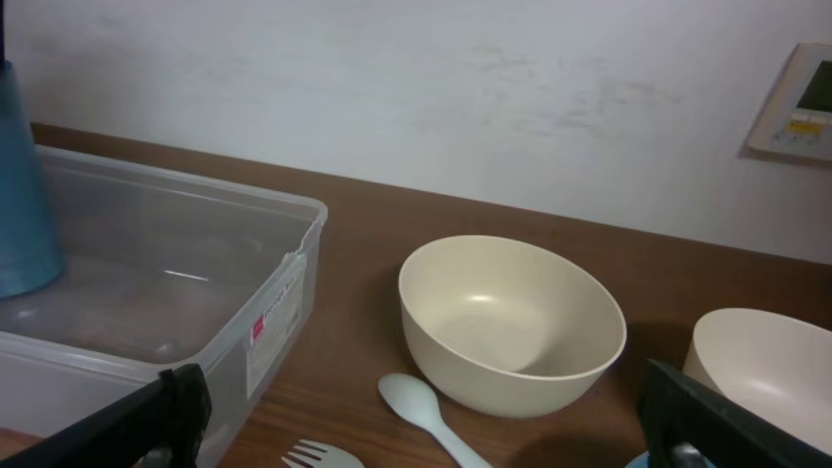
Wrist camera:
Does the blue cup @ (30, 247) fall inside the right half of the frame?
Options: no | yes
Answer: no
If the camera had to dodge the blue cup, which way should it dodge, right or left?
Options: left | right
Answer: right
